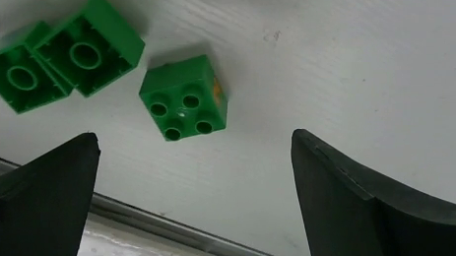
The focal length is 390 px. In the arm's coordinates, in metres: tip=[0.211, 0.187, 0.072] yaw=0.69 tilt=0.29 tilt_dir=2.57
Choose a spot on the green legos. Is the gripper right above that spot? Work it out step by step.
Green legos: pixel (182, 99)
Spot straight below the gripper: (201, 98)
Gap right in the image ≈ -0.008 m
Gap up in the image ≈ -0.001 m
Image right, in the arm's axes = (cos(yaw), sin(yaw)) = (cos(0.69), sin(0.69)) = (0.771, 0.637)
Image up, in the arm's axes = (-sin(yaw), cos(yaw)) = (-0.637, 0.771)
Move = gap right * image right + gap up * image up = -0.008 * (0.771, 0.637) + (-0.001) * (-0.637, 0.771) = (-0.006, -0.006) m
Goal = tip + move = (0.211, 0.187) + (-0.006, -0.006) = (0.205, 0.181) m
Distance to move = sqrt((-0.006)^2 + (-0.006)^2) = 0.008 m
Lined up (within 0.02 m)? 0.008 < 0.02, so yes
